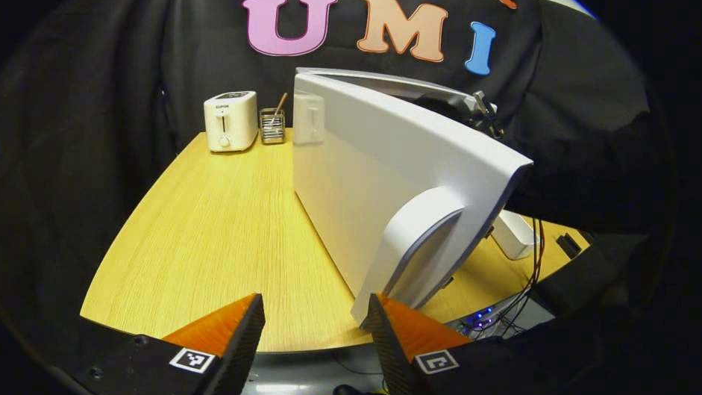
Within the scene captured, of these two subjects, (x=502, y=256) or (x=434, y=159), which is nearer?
(x=434, y=159)

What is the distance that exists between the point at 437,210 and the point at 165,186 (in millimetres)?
553

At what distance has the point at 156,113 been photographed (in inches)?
22.51

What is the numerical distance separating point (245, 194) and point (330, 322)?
31.9 centimetres

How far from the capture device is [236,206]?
1.316ft

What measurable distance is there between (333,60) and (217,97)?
16.24 inches

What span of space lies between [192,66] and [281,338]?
2.972 ft

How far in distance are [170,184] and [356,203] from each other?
1.516 ft

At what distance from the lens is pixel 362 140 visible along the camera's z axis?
197mm

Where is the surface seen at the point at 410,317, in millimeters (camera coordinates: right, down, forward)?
(35, 73, 111)

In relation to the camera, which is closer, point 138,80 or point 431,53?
point 138,80

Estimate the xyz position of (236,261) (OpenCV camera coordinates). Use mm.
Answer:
(-159, 104, 297)

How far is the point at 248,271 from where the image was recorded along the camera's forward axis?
28.8 centimetres

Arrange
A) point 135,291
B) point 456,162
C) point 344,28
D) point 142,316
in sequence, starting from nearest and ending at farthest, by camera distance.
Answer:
point 456,162
point 142,316
point 135,291
point 344,28

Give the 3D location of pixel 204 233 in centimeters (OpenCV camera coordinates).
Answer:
(-23.7, 6.7, 33.0)

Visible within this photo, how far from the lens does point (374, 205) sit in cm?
19.9

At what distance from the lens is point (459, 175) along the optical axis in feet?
0.384

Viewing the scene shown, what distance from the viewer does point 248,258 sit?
306mm

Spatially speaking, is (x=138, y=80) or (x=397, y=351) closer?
(x=397, y=351)

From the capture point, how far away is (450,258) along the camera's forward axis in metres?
0.129

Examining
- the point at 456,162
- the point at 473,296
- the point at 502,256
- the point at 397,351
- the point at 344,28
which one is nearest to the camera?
the point at 397,351

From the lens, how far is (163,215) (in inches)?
13.45

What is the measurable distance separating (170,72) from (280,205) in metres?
0.712
